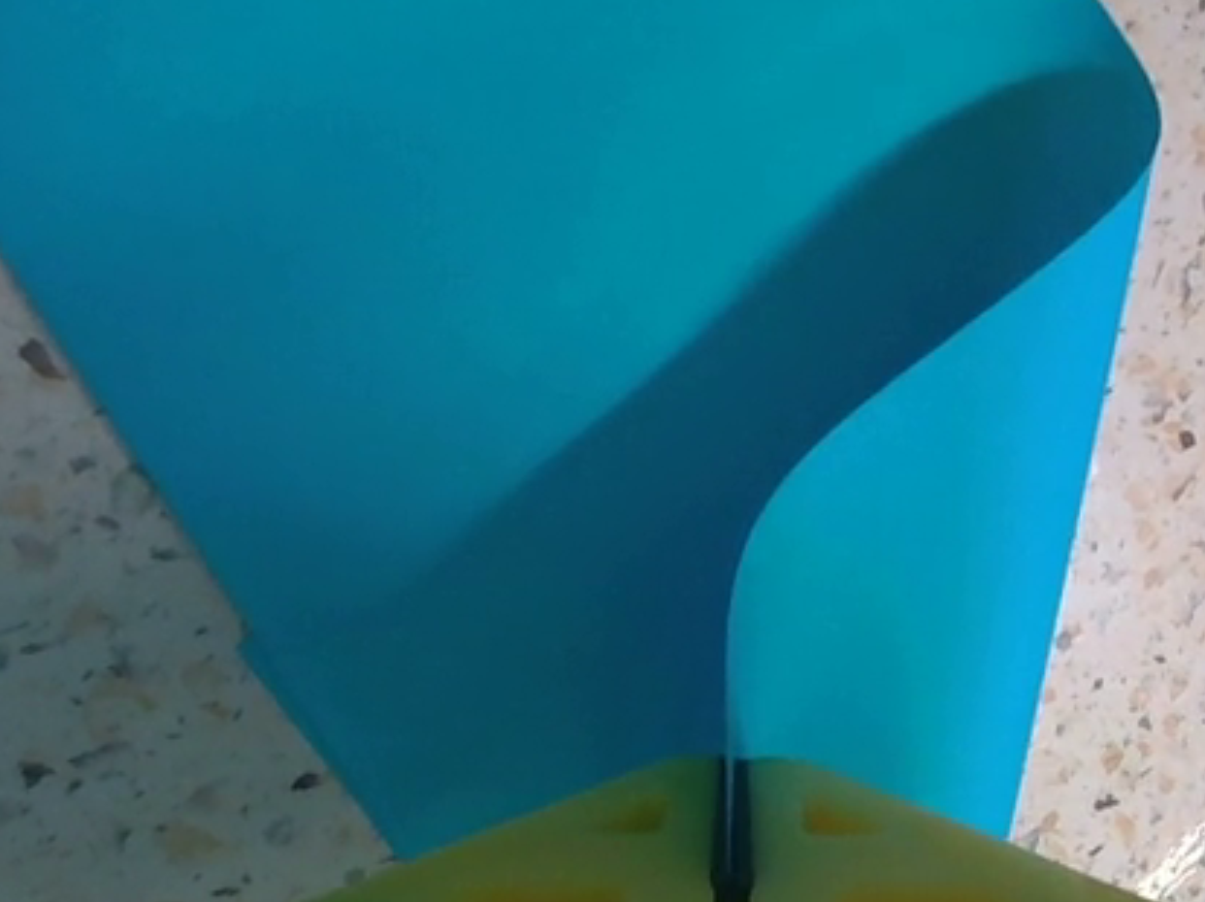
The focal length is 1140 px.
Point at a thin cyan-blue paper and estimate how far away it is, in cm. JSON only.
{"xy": [574, 210], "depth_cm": 9.9}
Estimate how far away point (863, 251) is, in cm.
10.9
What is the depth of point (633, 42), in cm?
10.0
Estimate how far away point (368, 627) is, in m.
0.096
